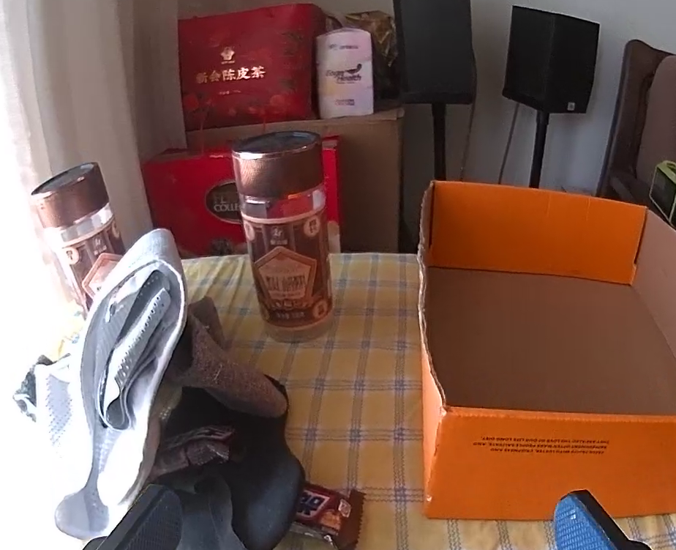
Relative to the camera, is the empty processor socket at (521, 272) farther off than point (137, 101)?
There isn't an empty processor socket in this view.

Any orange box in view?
yep

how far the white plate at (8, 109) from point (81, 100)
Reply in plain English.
This image doesn't seem to have a white plate in it.

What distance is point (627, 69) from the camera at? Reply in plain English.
Around 84.4 cm.

